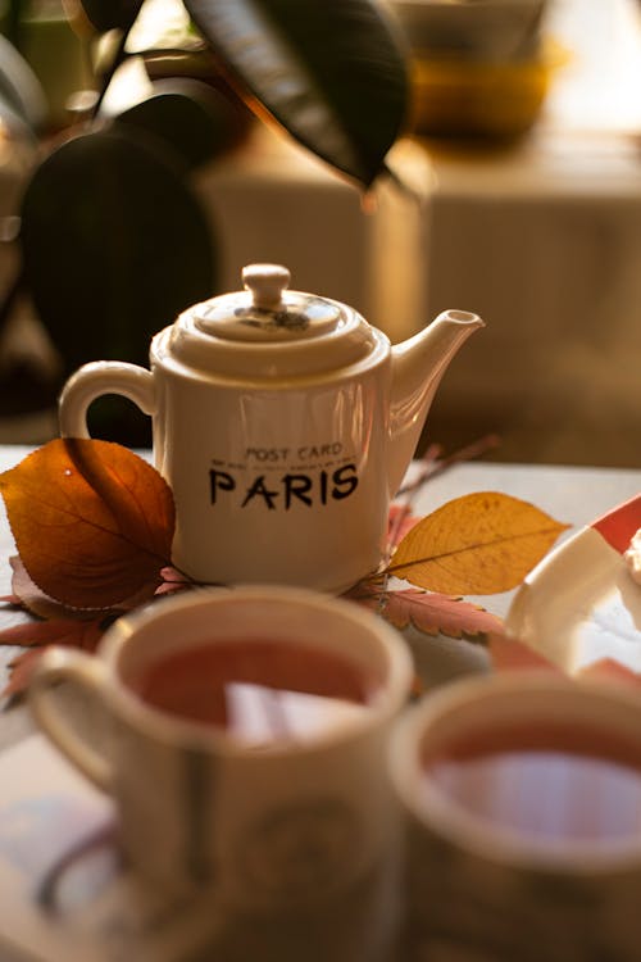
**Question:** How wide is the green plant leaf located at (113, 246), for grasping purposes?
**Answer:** Looks like 0.118 meters.

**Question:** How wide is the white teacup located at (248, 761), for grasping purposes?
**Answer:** Looks like 0.114 meters.

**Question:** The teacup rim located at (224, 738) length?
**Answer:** About 0.091 meters.

